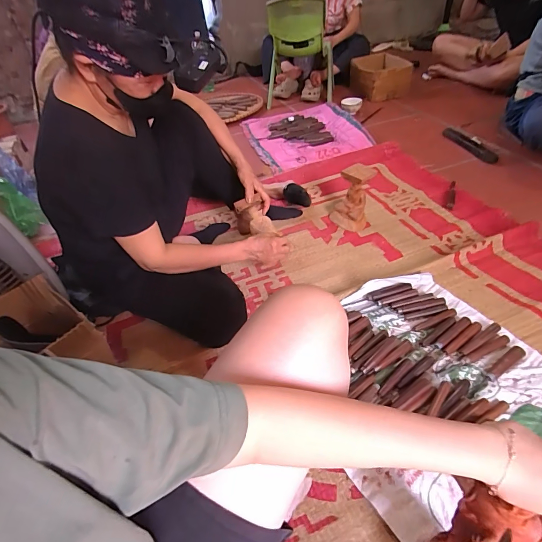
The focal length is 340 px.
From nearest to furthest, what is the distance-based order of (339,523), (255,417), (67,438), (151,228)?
(67,438) → (255,417) → (339,523) → (151,228)

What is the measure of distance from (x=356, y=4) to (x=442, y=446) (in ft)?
8.329

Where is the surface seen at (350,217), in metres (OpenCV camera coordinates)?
(0.255, -0.171, 1.095)

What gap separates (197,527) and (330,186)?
1146 millimetres

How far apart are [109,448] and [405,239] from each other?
3.219 ft

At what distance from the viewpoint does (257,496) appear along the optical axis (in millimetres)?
357

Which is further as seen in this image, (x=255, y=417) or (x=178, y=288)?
(x=178, y=288)

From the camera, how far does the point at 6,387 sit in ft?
0.688

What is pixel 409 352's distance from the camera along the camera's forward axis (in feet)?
2.433

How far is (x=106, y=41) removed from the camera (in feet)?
1.707

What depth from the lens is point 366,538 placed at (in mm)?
528

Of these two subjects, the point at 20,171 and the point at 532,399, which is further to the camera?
the point at 20,171

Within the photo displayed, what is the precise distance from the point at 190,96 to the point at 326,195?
57.0cm

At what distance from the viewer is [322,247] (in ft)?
3.443

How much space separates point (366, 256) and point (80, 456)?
88.0 cm

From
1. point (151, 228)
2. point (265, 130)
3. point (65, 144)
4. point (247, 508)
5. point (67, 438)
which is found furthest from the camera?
point (265, 130)

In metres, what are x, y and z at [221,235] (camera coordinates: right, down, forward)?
(-0.162, -0.116, 1.129)

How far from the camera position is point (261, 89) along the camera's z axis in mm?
2241

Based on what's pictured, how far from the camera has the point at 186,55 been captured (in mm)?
577

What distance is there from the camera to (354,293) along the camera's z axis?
2.837ft

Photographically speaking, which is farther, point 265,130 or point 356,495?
point 265,130

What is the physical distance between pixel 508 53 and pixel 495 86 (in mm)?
155

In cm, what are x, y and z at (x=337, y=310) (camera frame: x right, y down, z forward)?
(7.6, 4.5, 39.2)
